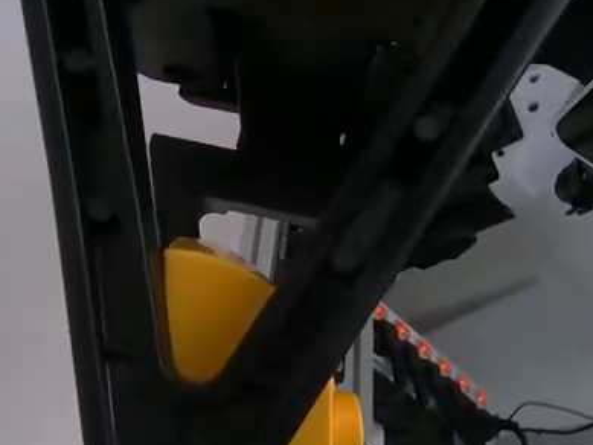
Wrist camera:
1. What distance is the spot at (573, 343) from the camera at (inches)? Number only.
48.4
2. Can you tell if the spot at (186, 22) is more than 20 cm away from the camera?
No.
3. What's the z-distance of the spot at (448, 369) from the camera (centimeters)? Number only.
66.4
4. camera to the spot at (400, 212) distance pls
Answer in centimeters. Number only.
6.3
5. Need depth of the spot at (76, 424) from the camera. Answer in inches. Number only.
12.1
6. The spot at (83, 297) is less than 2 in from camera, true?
No.
